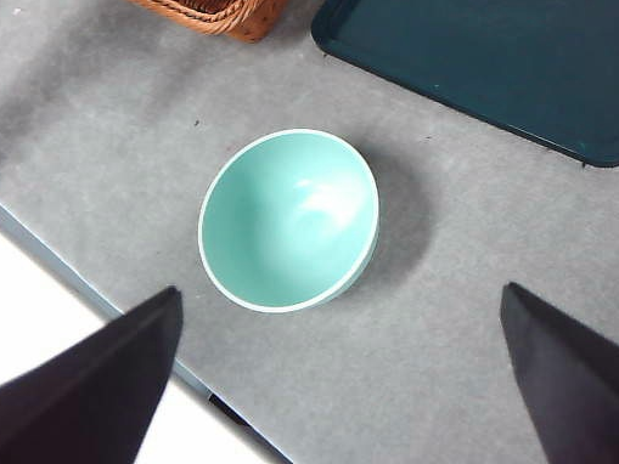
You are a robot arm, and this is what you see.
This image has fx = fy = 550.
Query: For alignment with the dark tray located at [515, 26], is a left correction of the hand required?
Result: nope
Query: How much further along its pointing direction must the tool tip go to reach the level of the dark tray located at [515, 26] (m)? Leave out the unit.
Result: 0.312
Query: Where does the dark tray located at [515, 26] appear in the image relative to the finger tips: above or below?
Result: above
